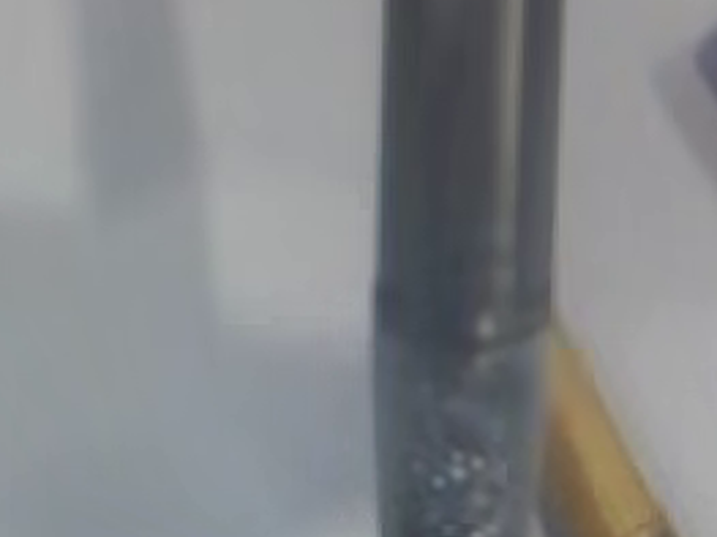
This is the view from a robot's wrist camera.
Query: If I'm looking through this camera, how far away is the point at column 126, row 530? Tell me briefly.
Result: The point at column 126, row 530 is at a depth of 184 millimeters.
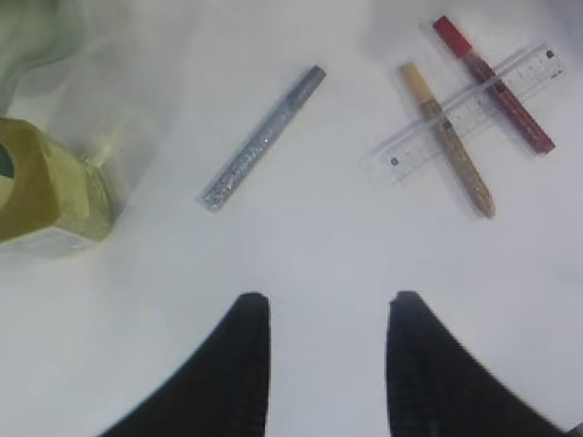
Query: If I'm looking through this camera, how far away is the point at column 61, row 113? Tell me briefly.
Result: The point at column 61, row 113 is at a depth of 424 millimeters.
